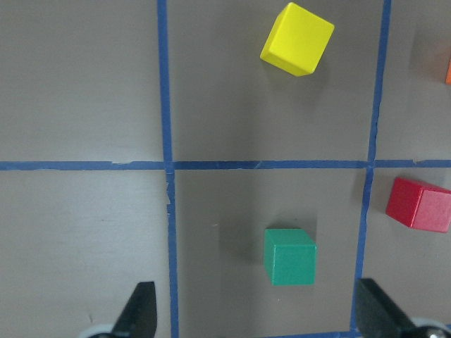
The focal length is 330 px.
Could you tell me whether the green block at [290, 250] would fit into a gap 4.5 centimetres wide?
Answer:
No
